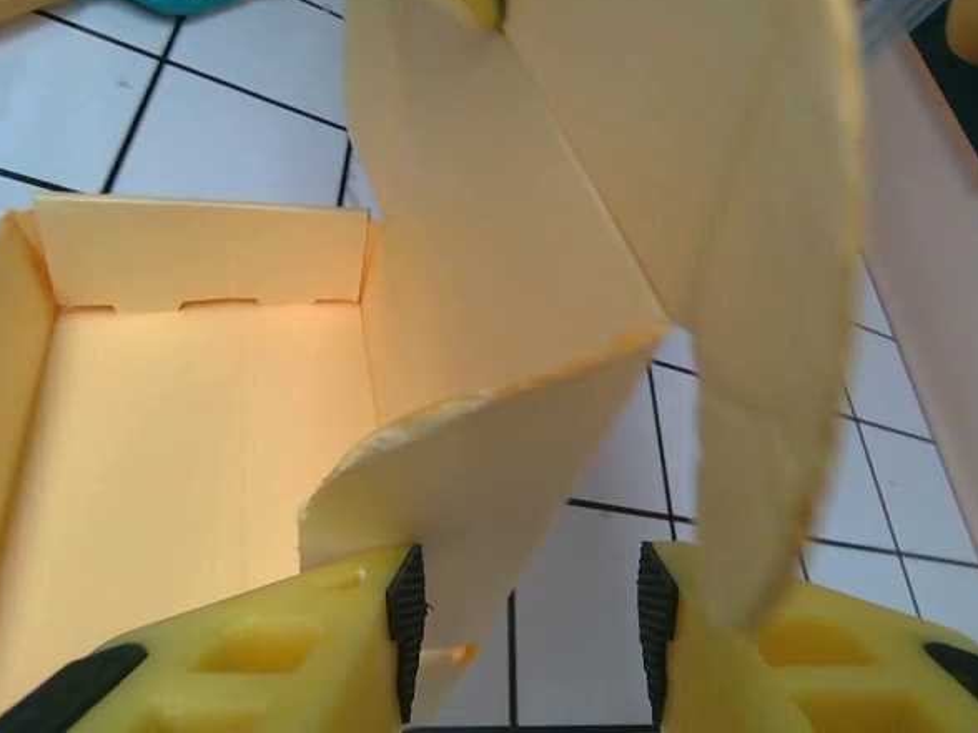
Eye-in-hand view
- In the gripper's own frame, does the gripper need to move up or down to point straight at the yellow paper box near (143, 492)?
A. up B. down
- B. down
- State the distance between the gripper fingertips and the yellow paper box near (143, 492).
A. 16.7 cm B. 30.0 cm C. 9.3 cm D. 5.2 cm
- A. 16.7 cm
